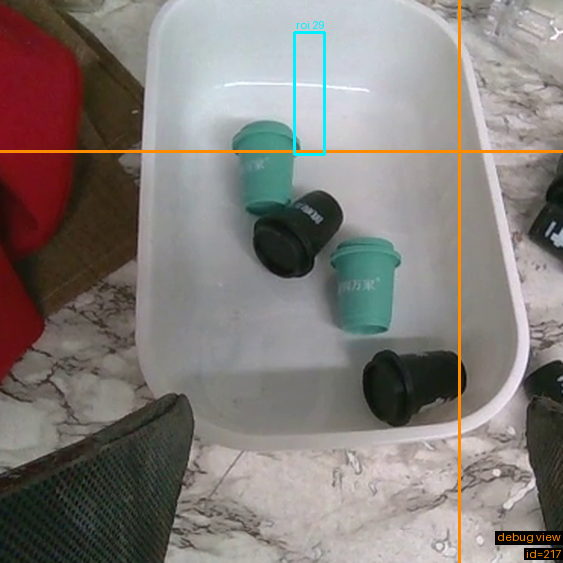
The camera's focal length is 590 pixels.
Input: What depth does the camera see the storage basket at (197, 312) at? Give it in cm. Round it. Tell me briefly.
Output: Maybe 30 centimeters.
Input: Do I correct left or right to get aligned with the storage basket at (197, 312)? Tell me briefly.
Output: Left, as far as I can tell.
